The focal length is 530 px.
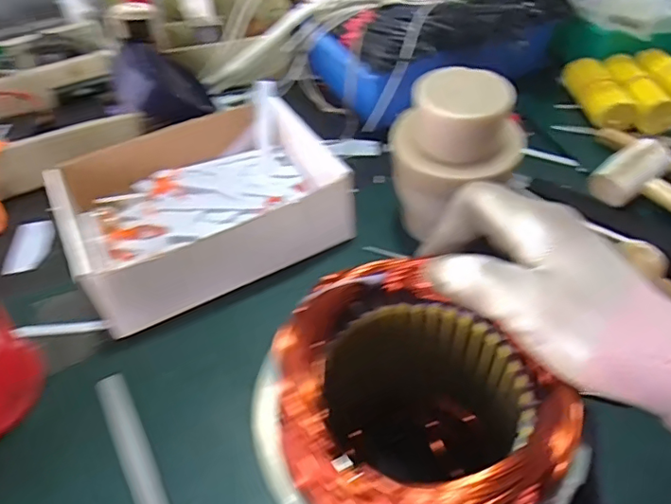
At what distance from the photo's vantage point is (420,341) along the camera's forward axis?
0.291 metres

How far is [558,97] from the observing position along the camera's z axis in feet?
2.312

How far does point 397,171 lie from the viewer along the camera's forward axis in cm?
48.9

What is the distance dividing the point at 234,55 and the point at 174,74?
0.339 feet

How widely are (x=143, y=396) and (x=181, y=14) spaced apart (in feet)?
1.712

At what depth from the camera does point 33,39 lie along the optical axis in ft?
2.537

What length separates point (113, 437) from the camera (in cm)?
40.8

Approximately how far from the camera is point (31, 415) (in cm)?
43.4

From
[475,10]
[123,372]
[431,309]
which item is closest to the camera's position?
[431,309]

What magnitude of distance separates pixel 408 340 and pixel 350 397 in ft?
0.152

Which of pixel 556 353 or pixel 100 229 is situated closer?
pixel 556 353

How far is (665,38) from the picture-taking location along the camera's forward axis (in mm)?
707

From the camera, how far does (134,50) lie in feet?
2.001

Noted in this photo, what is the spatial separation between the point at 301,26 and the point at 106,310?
0.447 m

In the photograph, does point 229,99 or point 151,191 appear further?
point 229,99

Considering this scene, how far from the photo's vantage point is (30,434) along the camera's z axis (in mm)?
418

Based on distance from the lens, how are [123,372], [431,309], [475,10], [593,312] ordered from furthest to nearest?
[475,10] → [123,372] → [431,309] → [593,312]

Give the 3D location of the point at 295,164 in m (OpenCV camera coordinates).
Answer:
(-0.044, -0.099, 0.598)

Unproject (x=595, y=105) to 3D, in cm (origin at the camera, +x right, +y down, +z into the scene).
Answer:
(31.8, -17.8, 63.7)

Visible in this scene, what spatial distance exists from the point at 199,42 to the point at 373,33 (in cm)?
24.3

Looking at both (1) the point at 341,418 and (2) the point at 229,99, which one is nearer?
(1) the point at 341,418

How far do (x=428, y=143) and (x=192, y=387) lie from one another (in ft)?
0.933

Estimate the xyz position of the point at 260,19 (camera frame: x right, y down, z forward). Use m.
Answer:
(-0.107, -0.333, 0.762)
